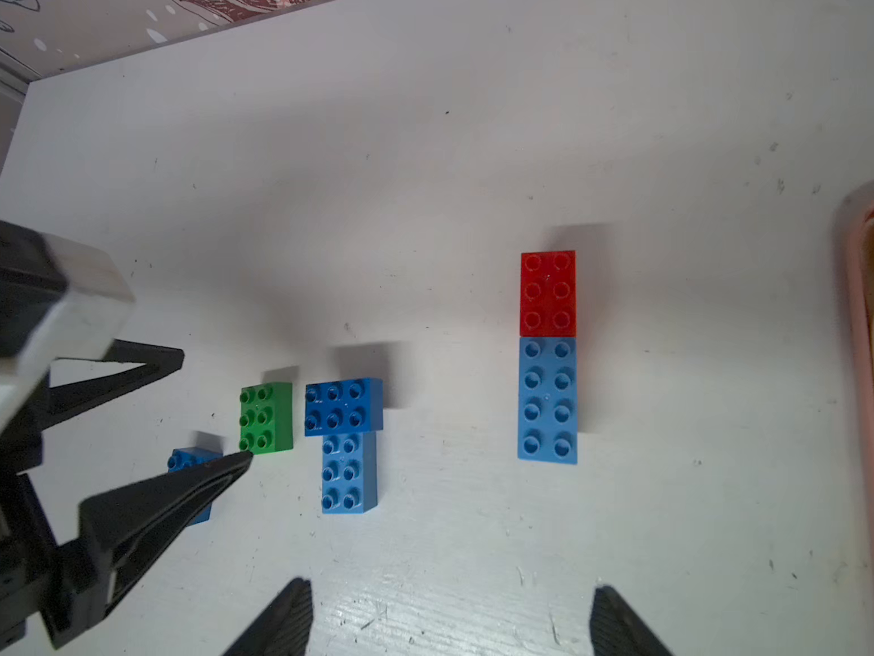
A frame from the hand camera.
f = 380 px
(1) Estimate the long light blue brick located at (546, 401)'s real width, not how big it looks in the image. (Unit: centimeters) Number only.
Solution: 3.1
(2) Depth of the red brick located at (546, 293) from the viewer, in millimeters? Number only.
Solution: 221
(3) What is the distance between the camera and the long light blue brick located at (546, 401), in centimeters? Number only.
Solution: 20.8
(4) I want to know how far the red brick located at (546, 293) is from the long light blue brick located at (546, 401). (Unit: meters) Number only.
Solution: 0.057
